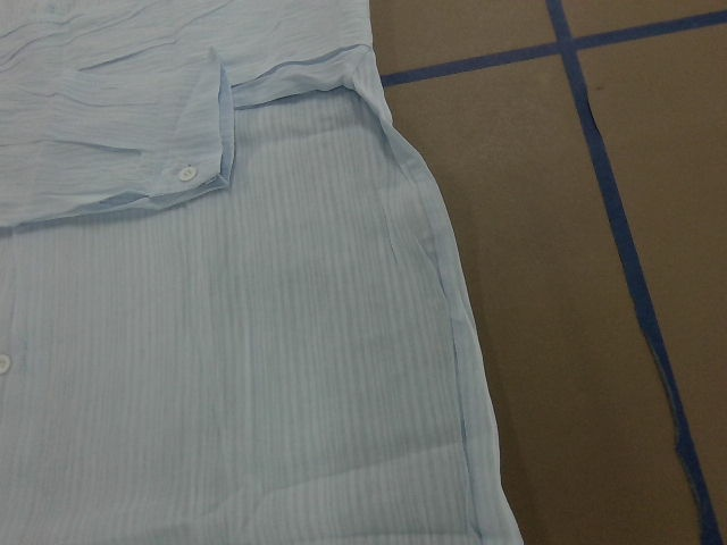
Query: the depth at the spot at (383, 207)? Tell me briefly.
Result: That's 32.6 cm.
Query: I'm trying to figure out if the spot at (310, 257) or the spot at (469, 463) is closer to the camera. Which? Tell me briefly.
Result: Closer: the spot at (469, 463)
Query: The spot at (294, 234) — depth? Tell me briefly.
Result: Looks like 33.1 cm.
